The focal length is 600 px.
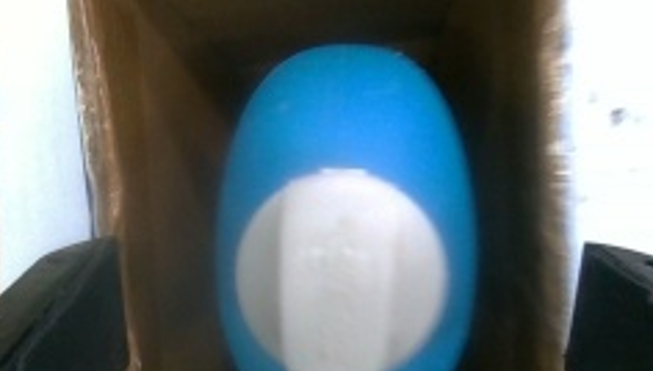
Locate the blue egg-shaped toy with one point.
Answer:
(341,233)

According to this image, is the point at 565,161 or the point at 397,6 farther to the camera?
the point at 397,6

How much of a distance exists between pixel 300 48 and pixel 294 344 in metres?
0.162

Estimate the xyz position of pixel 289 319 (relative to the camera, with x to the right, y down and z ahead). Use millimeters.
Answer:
(-7, 24, 107)

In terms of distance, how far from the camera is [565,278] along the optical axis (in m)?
0.116

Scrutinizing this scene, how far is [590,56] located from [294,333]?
0.229 m

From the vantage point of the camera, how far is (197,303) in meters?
0.180

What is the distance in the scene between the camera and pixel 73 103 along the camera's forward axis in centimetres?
30.3

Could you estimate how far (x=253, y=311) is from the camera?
0.110 metres

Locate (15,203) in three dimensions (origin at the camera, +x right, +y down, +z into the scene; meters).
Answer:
(-0.163, 0.009, 0.303)

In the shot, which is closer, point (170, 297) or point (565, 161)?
point (565, 161)

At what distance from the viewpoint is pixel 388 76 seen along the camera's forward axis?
13.0cm

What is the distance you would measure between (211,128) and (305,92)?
95 millimetres

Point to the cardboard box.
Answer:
[156,317]

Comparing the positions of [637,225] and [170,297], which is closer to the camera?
[170,297]

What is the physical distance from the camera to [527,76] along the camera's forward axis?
12.8 cm

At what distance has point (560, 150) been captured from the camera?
120 millimetres

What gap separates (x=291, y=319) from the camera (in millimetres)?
107

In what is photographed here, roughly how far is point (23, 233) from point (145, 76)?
0.622ft
